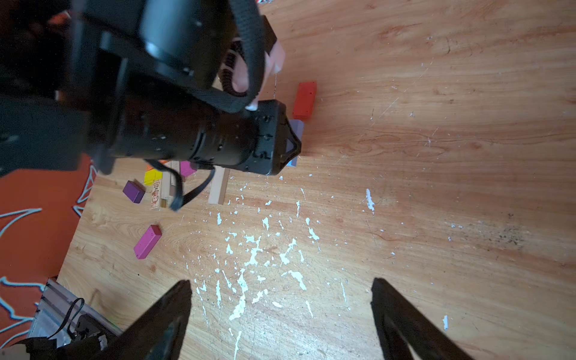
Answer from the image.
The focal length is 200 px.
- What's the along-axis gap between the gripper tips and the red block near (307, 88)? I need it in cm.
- ~31.7 cm
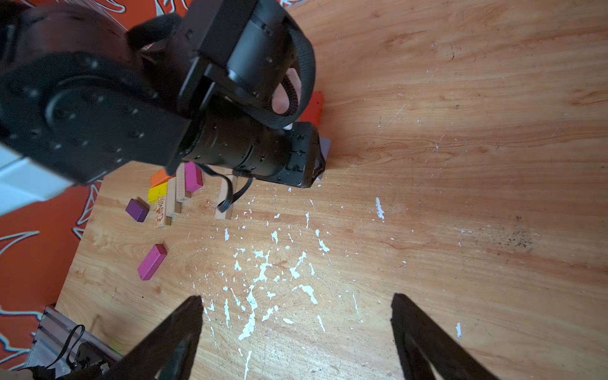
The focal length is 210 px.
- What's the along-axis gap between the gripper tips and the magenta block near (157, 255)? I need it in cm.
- ~24.6 cm
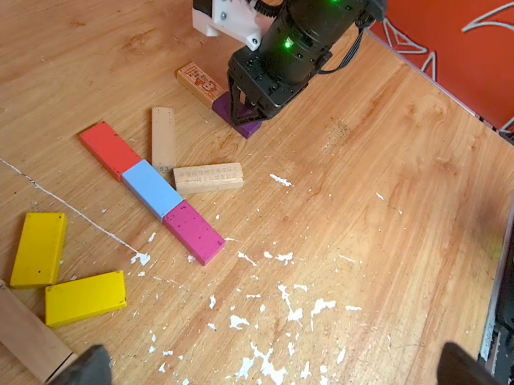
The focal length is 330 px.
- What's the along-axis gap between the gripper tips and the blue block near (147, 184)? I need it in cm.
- ~23.1 cm
